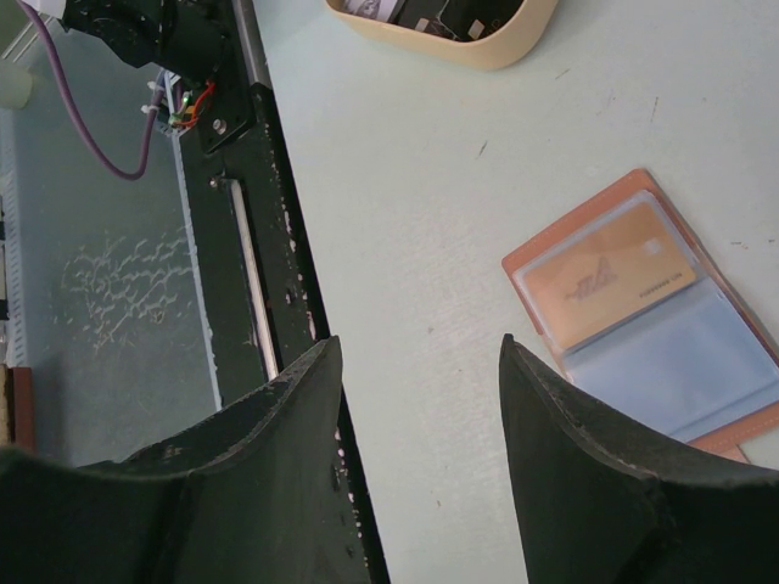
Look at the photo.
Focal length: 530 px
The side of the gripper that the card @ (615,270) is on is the right.
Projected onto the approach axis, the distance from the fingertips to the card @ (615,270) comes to 122 millimetres.
